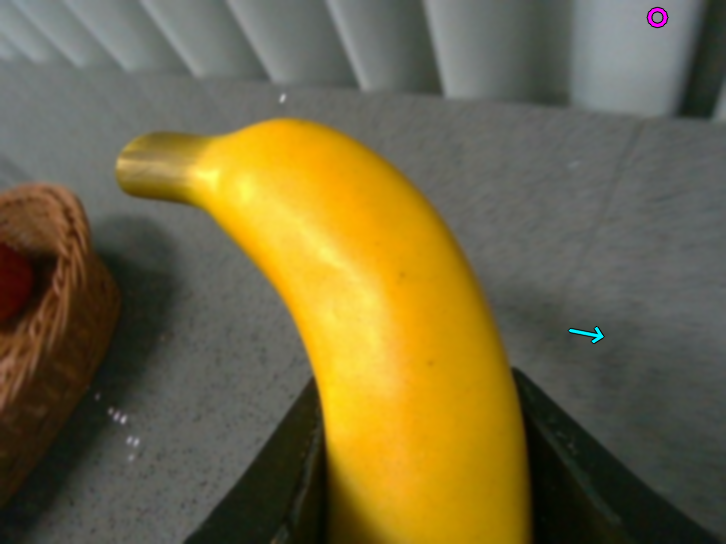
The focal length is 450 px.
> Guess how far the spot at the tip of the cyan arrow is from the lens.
210mm
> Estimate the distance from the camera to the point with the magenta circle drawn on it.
229mm
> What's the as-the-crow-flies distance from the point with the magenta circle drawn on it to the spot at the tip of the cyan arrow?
167mm
